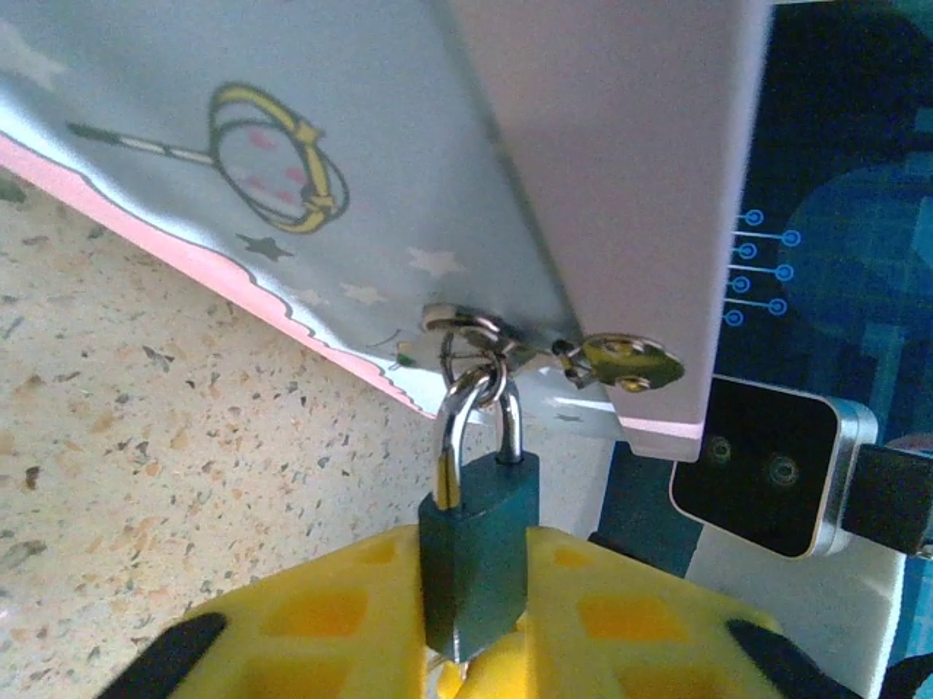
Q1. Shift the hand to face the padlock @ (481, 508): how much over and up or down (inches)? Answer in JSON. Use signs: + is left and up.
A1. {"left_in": 0.0, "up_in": 0.6}

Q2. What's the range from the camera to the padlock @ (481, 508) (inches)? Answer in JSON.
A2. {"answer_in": 3.3}

